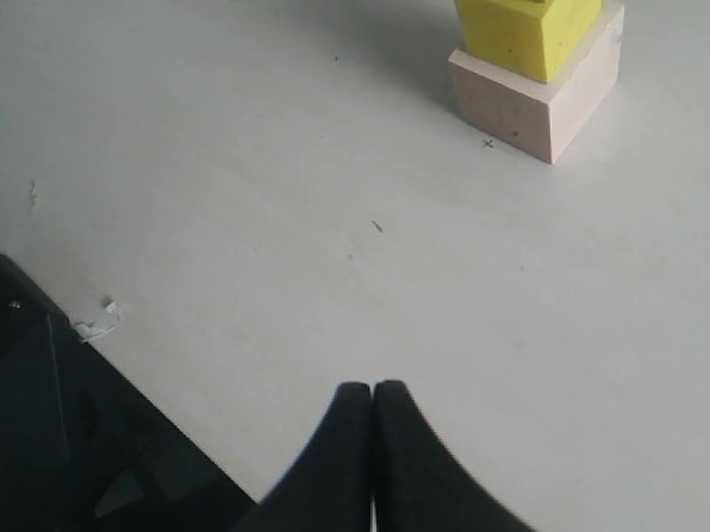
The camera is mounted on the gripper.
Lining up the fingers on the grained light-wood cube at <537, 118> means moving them one hundred sixteen millimetres to the right and twenty-eight millimetres up.
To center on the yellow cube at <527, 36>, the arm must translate right.
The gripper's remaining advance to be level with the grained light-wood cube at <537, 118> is two hundred ninety-seven millimetres.
